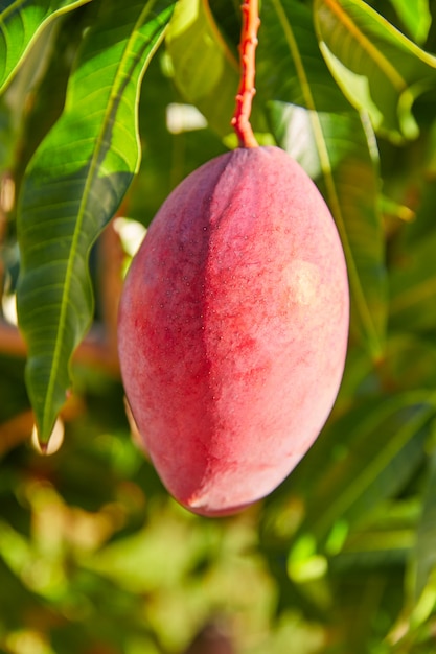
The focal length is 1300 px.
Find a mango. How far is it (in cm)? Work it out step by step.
Pixel: (234, 328)
Opposite edges: (212, 513), (256, 149)
Span in the image = sqrt((256 - 212)^2 + (513 - 149)^2) = 367 px
True span ≈ 12.8 cm
Distance from the camera = focal length * true span / span in the image = 1300 * 12.8 / 367 = 45.3 cm
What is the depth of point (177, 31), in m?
0.539
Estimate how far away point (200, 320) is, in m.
0.444
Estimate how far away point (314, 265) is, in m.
0.451
